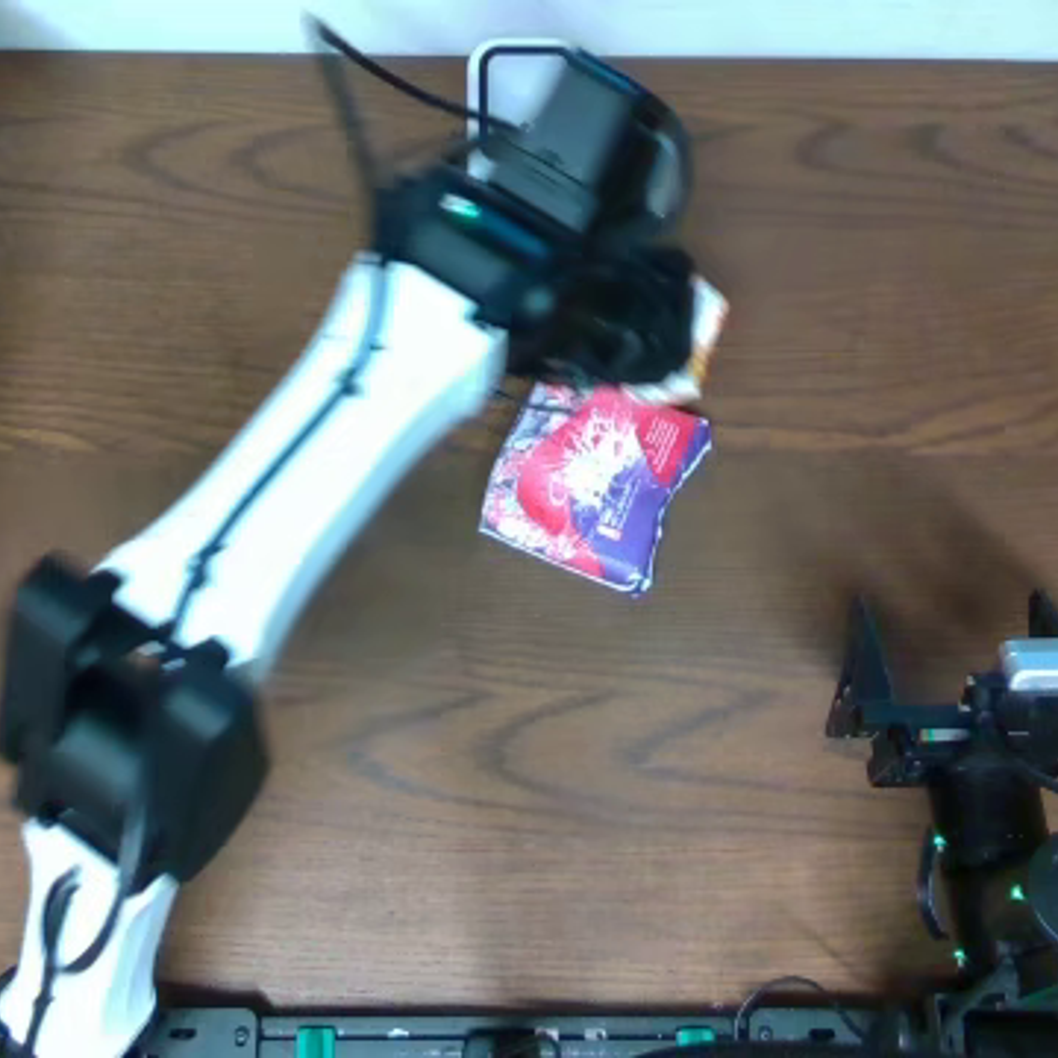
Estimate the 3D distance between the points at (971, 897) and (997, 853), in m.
0.026
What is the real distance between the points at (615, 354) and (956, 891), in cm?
32.5
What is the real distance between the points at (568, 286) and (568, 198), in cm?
3.9
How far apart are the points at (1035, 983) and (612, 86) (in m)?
0.443
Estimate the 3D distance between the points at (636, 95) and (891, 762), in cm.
36.9
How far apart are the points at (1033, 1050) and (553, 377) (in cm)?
40.3
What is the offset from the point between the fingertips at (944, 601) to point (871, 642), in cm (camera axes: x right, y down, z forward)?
-5.2, 2.1, -3.2
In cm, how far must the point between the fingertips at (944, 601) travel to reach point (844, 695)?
7.9
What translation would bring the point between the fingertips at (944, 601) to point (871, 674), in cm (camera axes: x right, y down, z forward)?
-5.7, 3.7, -4.9
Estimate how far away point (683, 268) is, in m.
0.669
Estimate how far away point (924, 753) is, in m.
0.693
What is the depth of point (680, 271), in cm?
67.0
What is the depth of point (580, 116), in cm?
57.1
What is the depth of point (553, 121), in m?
0.575
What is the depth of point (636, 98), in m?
0.584
